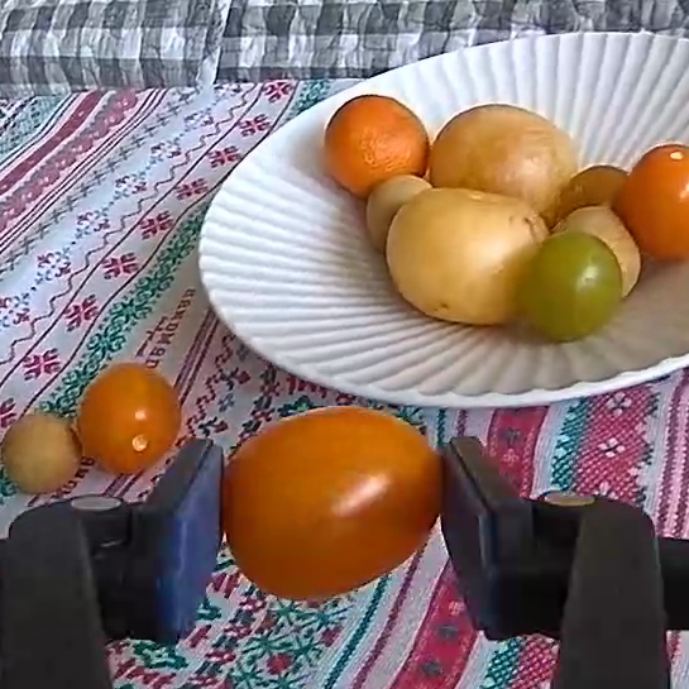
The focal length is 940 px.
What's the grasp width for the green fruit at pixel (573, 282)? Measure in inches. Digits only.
1.0
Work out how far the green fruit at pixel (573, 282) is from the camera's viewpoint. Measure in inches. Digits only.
9.6
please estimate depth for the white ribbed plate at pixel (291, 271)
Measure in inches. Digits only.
12.0
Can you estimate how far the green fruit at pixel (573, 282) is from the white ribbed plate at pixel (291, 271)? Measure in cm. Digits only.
9.9
